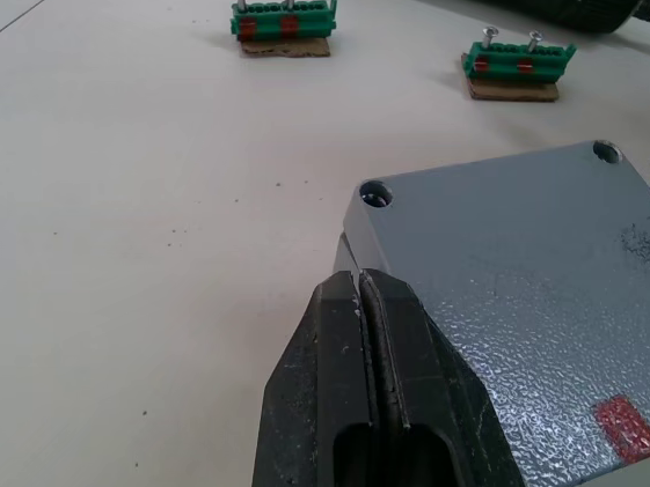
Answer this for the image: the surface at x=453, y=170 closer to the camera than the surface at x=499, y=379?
no
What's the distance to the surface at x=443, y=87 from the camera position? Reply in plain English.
Estimated at 8.3 inches.
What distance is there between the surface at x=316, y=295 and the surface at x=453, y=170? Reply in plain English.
About 2.0 inches apart.
